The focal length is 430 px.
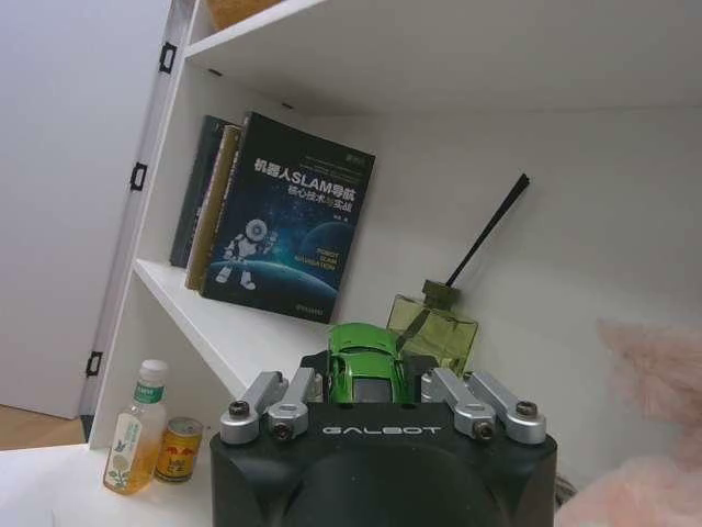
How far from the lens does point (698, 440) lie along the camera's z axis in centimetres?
22.7
